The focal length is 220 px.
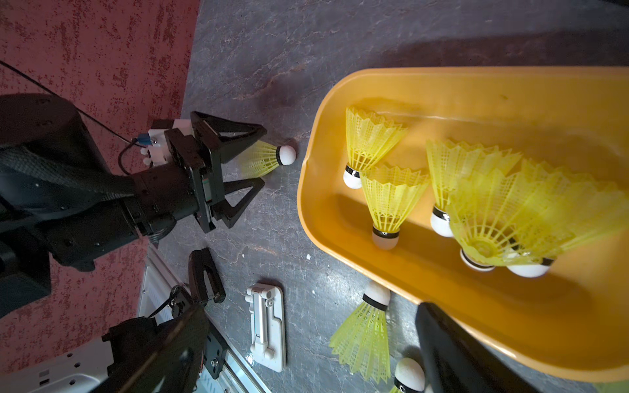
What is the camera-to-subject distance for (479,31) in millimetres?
206

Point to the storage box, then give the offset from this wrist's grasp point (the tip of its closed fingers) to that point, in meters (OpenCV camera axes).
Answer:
[305,203], offset (-0.005, -0.039, 0.148)

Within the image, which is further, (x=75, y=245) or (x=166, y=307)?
(x=166, y=307)

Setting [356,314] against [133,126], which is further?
[133,126]

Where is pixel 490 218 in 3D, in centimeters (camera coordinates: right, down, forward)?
(14.2, 2.0, 17.4)

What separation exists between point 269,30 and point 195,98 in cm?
24.7

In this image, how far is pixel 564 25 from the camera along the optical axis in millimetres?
174

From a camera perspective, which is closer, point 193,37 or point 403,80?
point 403,80

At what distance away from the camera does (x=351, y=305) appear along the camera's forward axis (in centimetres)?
27.2

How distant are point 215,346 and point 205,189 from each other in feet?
1.116

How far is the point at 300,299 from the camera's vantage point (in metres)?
0.315

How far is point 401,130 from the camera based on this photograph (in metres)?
0.209

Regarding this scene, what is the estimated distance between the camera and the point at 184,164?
0.691 ft

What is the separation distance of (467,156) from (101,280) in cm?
82.2

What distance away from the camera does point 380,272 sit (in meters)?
0.193

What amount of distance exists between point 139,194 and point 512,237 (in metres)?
0.312

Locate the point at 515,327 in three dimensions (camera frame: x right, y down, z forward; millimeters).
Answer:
(145, 89, 155)

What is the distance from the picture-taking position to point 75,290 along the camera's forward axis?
1.789 feet
